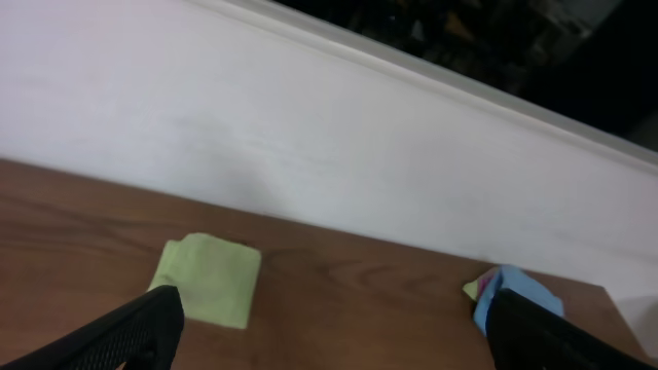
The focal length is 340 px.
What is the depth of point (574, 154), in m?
0.667
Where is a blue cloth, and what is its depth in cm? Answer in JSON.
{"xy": [510, 278], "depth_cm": 71.6}
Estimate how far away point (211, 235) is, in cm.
62.9
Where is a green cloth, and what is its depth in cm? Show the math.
Position in the image: (209, 265)
Opposite edges: (158, 267), (253, 288)
Apparent size = √((253 − 158)² + (288 − 267)²) = 97 px
Physical size ≈ 15.5 cm
Distance from the camera = focal length × physical size / apparent size = 340 × 15.5 / 97 = 54.3 cm
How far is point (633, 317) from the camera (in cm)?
109.3
